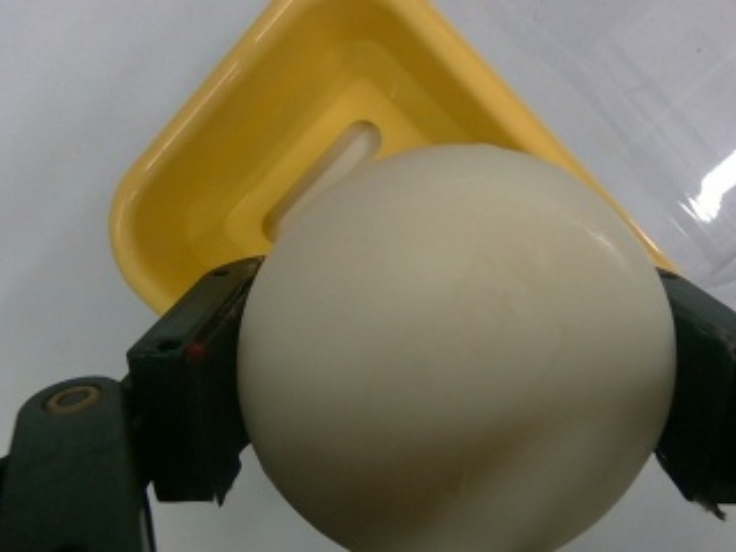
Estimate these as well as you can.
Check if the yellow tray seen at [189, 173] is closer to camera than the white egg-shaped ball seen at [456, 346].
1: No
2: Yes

1

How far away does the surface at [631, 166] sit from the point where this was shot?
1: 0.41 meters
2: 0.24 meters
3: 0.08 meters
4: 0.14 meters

4

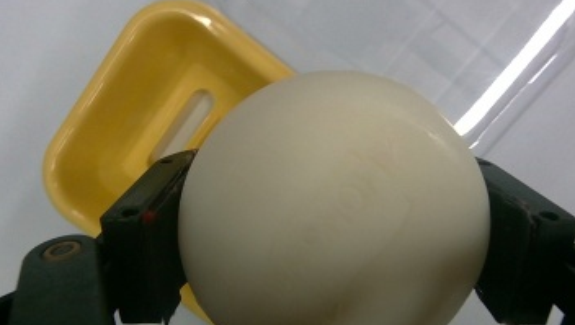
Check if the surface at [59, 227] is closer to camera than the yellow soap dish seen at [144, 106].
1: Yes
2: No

2

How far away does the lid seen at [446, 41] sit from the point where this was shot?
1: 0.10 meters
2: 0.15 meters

2

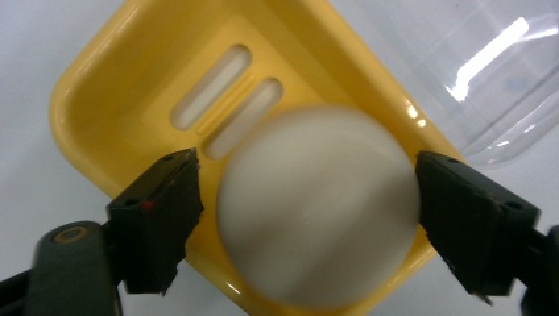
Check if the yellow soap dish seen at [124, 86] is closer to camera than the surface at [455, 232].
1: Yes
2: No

2

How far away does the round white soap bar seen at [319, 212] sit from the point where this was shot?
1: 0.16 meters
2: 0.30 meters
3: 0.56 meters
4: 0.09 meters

4

